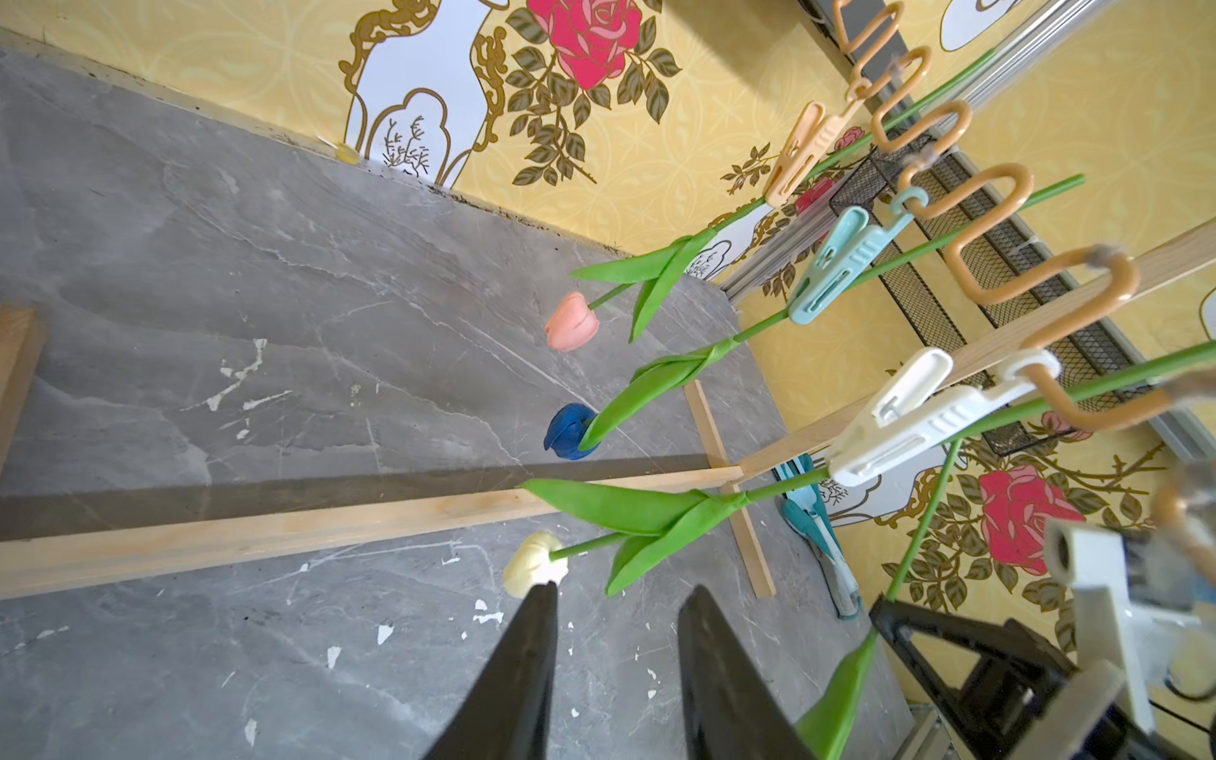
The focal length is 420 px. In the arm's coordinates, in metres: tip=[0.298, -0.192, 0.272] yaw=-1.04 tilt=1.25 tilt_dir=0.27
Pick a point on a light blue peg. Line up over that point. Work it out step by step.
Light blue peg: at (836, 264)
Going straight down, the gripper lands at: (348, 695)
Offset right in the image: about 0.099 m
Offset up in the image: about 0.143 m
Image right, in the arm's axes = (cos(yaw), sin(yaw)) = (cos(-1.04), sin(-1.04)) = (0.506, -0.862)
Image up, in the arm's axes = (-sin(yaw), cos(yaw)) = (0.862, 0.506)
Move = offset right * image right + offset up * image up = 0.099 * (0.506, -0.862) + 0.143 * (0.862, 0.506) = (0.173, -0.013) m
Goal = tip + move = (0.298, -0.192) + (0.173, -0.013) = (0.471, -0.205) m
Length of the move = sqrt(0.173^2 + (-0.013)^2) = 0.173 m
Lined up before the move (within 0.02 m)? 0.173 >= 0.02, so no
